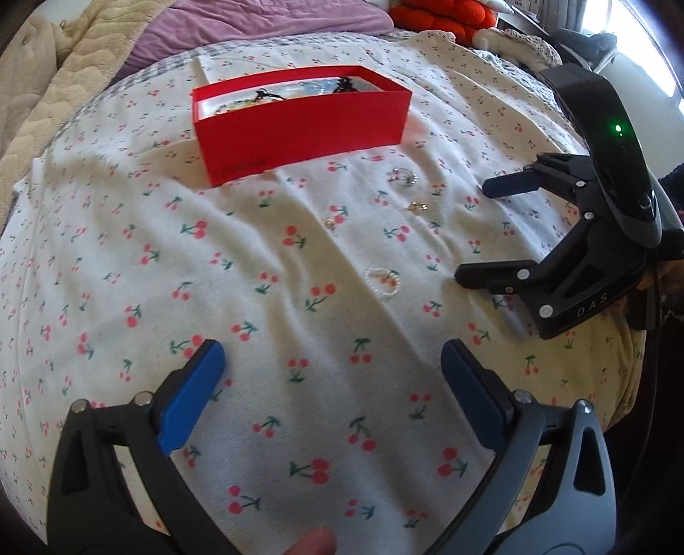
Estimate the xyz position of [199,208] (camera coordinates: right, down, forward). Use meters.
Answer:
(-0.087, -0.040, 0.156)

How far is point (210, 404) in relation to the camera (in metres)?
0.100

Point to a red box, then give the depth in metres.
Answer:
[299, 128], 0.173 metres

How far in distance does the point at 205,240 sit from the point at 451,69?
556mm

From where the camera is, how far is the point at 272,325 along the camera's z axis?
0.126 meters

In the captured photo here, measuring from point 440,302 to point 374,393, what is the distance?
0.204 feet

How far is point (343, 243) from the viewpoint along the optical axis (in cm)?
15.5

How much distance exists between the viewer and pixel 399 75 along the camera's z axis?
32.0cm

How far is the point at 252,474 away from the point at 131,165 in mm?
241

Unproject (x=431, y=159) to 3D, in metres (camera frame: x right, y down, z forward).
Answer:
(0.085, -0.094, 0.198)

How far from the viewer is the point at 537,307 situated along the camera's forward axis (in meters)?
0.095

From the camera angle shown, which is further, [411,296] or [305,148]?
[305,148]

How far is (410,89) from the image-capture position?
296 millimetres

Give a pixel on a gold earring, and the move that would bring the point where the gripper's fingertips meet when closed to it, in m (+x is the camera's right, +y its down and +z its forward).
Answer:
[416,206], offset (0.061, -0.079, 0.046)

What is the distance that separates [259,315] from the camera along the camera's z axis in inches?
5.03

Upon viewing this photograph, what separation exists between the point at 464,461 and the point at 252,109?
0.234 m

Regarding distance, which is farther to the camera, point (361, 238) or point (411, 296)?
point (361, 238)

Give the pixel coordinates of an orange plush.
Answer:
(435, 17)

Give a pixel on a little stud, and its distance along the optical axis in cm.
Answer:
(329, 223), 16.2 cm

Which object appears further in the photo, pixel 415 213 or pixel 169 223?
pixel 415 213

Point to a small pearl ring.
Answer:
[383,282]

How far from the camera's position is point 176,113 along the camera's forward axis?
0.775ft
